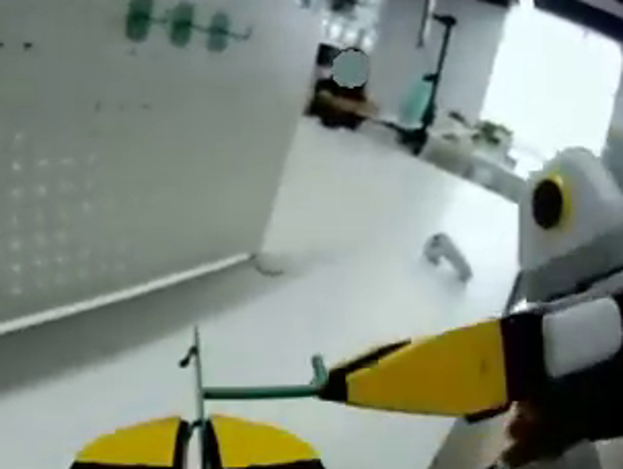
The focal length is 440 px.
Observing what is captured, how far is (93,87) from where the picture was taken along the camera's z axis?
32.4cm

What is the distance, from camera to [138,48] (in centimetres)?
34.4

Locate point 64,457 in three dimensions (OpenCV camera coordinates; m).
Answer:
(-0.178, 0.180, 0.269)

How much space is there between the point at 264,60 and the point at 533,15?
5.517 meters

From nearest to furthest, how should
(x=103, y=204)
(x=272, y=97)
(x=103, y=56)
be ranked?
1. (x=103, y=56)
2. (x=103, y=204)
3. (x=272, y=97)

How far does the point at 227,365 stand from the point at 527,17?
5.709 metres

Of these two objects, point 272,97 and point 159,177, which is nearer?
point 159,177

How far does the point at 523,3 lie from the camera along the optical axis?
448.1cm

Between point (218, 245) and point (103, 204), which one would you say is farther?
point (218, 245)

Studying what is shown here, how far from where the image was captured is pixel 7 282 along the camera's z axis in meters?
0.333

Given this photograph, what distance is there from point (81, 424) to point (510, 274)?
964mm

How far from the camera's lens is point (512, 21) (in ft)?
15.158

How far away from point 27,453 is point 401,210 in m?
1.025

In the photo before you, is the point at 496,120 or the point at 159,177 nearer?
the point at 159,177

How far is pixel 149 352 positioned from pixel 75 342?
0.252 ft

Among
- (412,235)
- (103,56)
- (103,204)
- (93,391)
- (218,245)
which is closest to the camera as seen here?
(103,56)

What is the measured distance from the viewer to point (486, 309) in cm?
76.6

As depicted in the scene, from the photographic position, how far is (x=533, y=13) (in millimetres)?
4468

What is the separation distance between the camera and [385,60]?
16.849 ft

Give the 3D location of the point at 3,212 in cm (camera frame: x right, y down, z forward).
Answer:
(-25.6, -1.6, 30.2)

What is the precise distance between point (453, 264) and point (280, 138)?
0.473 meters

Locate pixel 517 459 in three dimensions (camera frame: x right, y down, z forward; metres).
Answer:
(0.100, 0.098, 0.163)

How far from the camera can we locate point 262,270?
644 mm
